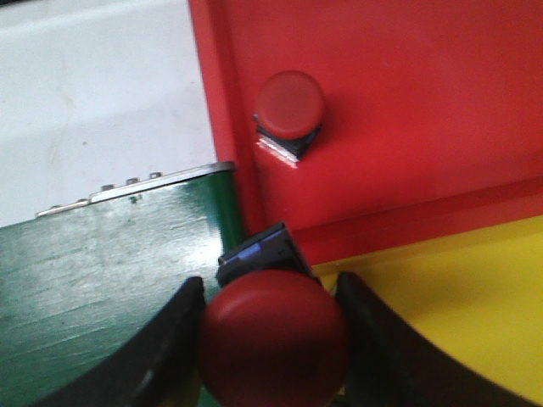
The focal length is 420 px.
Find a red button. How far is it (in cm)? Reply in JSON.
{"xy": [291, 99], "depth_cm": 23.0}
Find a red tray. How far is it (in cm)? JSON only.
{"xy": [427, 152], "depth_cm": 29.8}
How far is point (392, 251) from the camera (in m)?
0.292
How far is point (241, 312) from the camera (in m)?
0.093
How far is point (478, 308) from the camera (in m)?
0.288
